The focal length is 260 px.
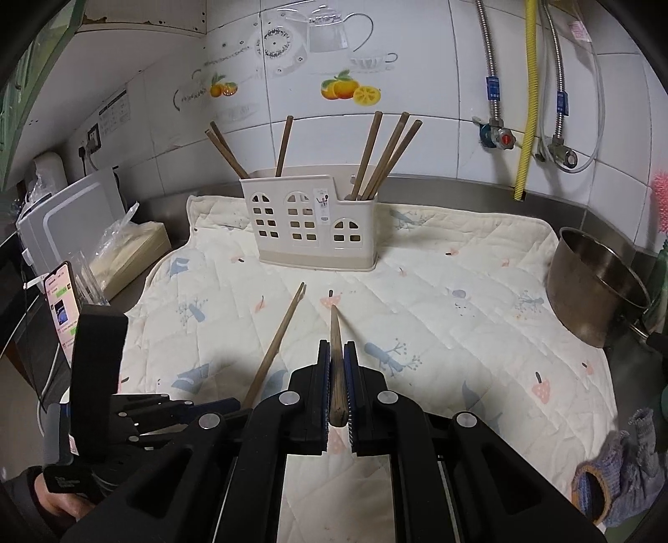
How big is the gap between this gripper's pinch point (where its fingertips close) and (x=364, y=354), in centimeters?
13.0

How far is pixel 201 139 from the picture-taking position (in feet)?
1.402

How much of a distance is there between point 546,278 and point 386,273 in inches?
11.06

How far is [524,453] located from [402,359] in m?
0.157

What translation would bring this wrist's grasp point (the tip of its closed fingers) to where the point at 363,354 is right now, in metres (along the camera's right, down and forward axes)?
(0.030, 0.034, 0.122)

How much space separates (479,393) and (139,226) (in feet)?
2.341

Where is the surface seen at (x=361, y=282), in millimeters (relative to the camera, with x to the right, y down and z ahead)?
(39, -2, 350)

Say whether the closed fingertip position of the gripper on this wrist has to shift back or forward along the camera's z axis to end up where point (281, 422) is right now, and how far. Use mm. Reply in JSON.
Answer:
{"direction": "back", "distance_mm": 65}

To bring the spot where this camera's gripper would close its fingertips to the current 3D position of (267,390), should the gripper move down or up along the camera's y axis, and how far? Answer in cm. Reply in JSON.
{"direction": "down", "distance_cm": 6.3}

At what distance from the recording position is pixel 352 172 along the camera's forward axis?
1.128 ft

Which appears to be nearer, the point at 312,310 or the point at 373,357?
the point at 373,357

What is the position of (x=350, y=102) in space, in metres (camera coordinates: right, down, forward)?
(0.029, -0.301, 0.350)

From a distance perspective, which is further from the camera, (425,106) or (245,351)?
(425,106)

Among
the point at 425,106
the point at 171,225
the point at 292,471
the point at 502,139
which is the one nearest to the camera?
the point at 292,471

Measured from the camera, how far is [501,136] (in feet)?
0.875

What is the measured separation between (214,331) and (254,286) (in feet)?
0.312

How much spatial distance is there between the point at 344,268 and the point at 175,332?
25.6cm

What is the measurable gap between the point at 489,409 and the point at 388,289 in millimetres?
199

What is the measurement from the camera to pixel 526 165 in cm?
31.9

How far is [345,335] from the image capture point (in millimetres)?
274

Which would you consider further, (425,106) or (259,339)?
(425,106)

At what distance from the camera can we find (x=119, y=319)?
0.297ft

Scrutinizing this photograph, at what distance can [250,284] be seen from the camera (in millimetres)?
366

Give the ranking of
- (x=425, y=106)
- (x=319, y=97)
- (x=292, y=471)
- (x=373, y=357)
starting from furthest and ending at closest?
1. (x=319, y=97)
2. (x=425, y=106)
3. (x=373, y=357)
4. (x=292, y=471)

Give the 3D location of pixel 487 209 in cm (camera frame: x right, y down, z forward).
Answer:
(27.1, -13.1, 38.0)

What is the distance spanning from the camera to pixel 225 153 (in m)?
0.299

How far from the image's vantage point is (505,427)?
0.160 metres
